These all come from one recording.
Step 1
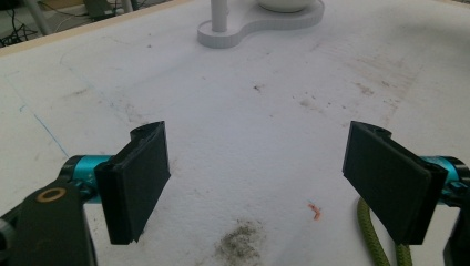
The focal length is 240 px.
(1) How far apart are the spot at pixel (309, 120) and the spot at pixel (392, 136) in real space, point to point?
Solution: About 7.2 cm, straight-line.
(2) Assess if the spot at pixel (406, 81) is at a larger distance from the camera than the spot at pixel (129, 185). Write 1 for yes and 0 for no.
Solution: 1
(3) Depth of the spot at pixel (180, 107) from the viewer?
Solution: I'd say 22.4 cm.
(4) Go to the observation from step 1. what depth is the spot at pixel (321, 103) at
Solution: Depth: 23.8 cm.
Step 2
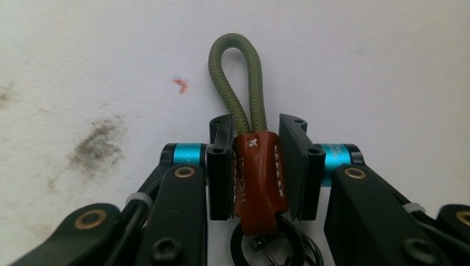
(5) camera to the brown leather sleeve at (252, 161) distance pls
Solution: The camera is 9.0 cm from the brown leather sleeve at (252, 161).
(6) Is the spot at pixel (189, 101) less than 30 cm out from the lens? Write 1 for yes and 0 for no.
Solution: 1
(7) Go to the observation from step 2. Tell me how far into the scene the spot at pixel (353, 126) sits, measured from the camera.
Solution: The camera is 12.1 cm from the spot at pixel (353, 126).
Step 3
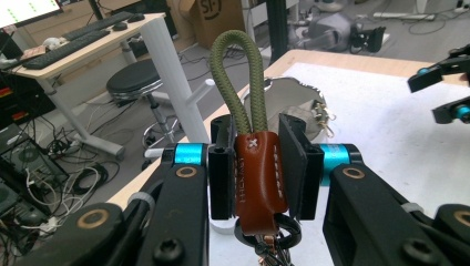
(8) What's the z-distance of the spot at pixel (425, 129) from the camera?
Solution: 37.6 cm, roughly.
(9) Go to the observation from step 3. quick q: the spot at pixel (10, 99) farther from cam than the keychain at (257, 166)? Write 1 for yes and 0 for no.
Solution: 1
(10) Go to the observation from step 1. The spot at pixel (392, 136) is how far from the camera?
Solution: About 21.0 cm from the camera.
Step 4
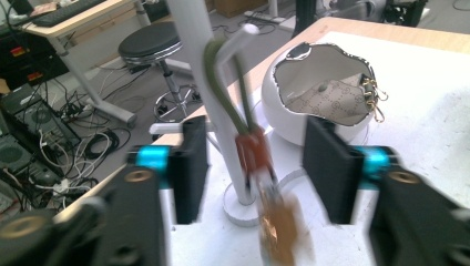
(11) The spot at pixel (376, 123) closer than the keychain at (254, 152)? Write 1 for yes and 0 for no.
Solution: 0
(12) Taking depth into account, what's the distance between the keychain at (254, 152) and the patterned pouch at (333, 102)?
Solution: Roughly 16.4 cm.
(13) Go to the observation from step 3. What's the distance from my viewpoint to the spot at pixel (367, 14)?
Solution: Estimated at 244.0 cm.
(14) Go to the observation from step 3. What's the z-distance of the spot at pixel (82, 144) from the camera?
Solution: Roughly 165.8 cm from the viewpoint.
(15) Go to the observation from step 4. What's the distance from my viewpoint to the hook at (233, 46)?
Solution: Somewhere near 12.7 cm.
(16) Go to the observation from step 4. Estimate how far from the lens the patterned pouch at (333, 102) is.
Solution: Roughly 26.3 cm from the viewpoint.
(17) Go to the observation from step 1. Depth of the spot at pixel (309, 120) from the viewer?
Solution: Roughly 22.0 cm from the viewpoint.
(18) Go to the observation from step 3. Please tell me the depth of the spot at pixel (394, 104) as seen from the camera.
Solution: Its depth is about 43.4 cm.
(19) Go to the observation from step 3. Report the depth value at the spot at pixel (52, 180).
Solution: Roughly 135.9 cm.
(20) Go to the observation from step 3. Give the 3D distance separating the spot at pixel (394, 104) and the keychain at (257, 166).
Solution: My estimate is 44.8 cm.
